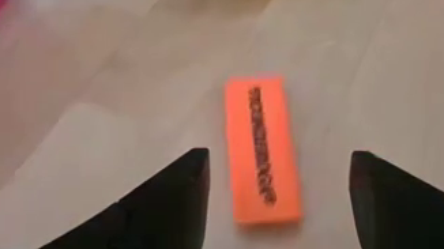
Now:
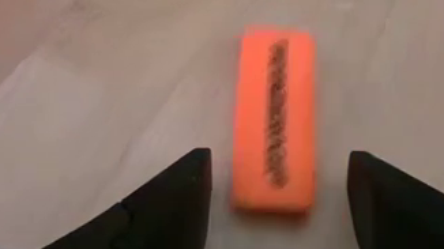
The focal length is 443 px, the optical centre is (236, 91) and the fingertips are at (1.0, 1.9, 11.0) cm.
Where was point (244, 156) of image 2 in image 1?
[239, 179]
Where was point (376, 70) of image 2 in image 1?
[355, 96]
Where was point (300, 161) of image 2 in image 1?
[286, 181]
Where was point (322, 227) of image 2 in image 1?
[310, 237]
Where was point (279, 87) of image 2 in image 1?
[261, 123]
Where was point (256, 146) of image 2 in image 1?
[249, 171]
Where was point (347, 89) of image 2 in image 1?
[330, 116]
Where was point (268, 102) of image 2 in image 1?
[255, 135]
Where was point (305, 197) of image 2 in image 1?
[292, 212]
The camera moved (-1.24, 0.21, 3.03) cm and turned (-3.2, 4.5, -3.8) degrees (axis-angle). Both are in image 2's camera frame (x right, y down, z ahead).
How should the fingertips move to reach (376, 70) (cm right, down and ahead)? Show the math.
Match in image 1: (355, 96)
Lens distortion: small
Corrected for the turn = (355, 96) rotated by (3.2, -4.5, 3.8) degrees = (319, 78)
Parallax in x = 319 - 376 = -57 px
Pixels from centre = 319 - 236 = 83 px
Depth = (focal length · move right - pixels from centre · move ahead) / parallax = (443 · (-1.24) - 83 · 3.03) / (-57) = (-549.32 - 251.49) / (-57) = -800.81 / (-57) = 14.0 cm
Right of the camera = (x - centre x) · depth / focal length = (376 - 236) · 14.0 / 443 = 4.4 cm
Down from the camera = (y - centre y) · depth / focal length = (70 - 91) · 14.0 / 443 = -0.7 cm
From the fingertips = (right, down, depth) - fingertips = (4.4, -0.7, 14.0) - (1.0, 1.9, 11.0) = (3.4, -2.6, 3.0) cm
Would the fingertips close on that exact spot? no
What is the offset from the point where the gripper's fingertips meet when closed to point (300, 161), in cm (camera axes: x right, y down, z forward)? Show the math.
Match in image 1: (286, 181)
Lens distortion: small
Corrected for the turn = (286, 181) rotated by (3.2, -4.5, 3.8) degrees = (246, 157)
Parallax in x = 246 - 300 = -54 px
Pixels from centre = 246 - 236 = 10 px
Depth = (focal length · move right - pixels from centre · move ahead) / parallax = (443 · (-1.24) - 10 · 3.03) / (-54) = (-549.32 - 30.3) / (-54) = -579.62 / (-54) = 10.7 cm
Right of the camera = (x - centre x) · depth / focal length = (300 - 236) · 10.7 / 443 = 1.5 cm
Down from the camera = (y - centre y) · depth / focal length = (161 - 91) · 10.7 / 443 = 1.7 cm
From the fingertips = (right, down, depth) - fingertips = (1.5, 1.7, 10.7) - (1.0, 1.9, 11.0) = (0.5, -0.2, -0.3) cm
Would the fingertips close on that exact spot? yes
